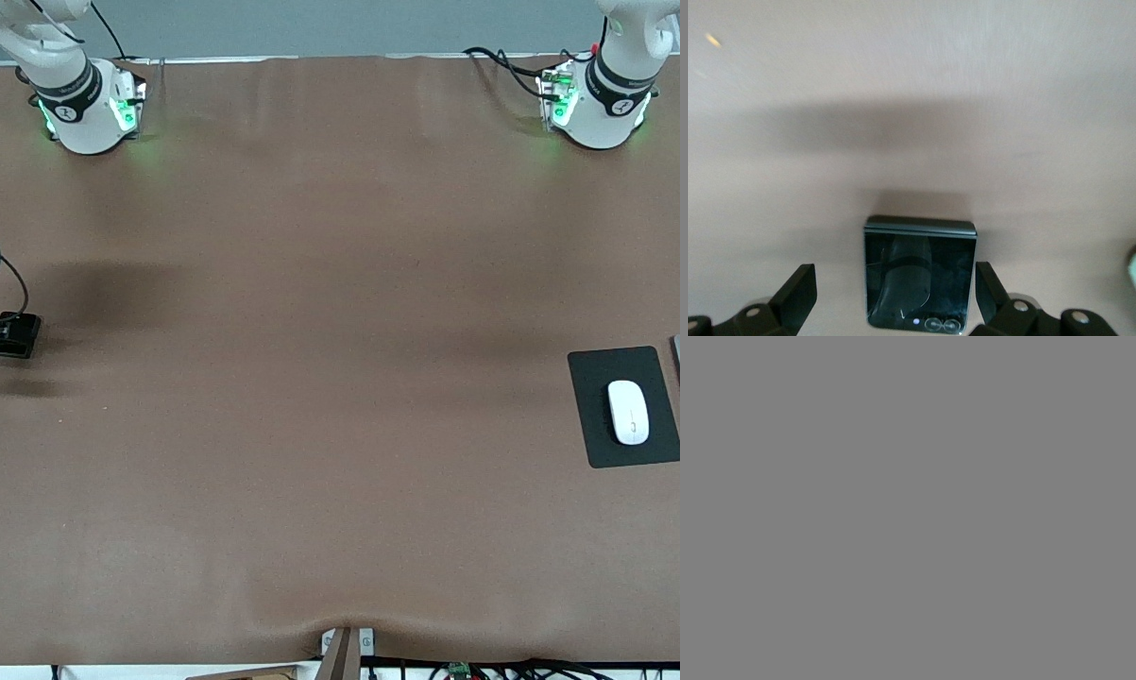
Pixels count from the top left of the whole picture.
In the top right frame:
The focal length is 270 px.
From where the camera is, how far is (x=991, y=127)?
163mm

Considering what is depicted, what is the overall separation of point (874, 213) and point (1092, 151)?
0.144m

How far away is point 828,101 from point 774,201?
8.0cm

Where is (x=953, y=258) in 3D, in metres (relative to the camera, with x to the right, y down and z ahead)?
(0.025, 0.057, 0.173)

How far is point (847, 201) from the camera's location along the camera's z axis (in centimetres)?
18.3

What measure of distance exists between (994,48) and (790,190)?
0.512 feet

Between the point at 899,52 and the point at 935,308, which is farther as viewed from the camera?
the point at 935,308

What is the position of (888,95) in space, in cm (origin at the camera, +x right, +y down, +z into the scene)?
(-1.5, -4.3, 16.1)

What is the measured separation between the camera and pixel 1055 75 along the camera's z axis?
0.152 m

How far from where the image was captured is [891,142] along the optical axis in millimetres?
169

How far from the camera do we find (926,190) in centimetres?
17.7

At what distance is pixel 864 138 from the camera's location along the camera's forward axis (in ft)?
0.556

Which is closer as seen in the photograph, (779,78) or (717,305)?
(779,78)

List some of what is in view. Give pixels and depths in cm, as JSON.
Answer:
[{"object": "phone", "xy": [919, 280], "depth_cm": 17.9}]

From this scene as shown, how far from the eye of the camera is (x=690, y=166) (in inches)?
7.14

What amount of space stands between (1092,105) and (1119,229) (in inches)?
3.38

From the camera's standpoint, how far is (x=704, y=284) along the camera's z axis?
0.210m
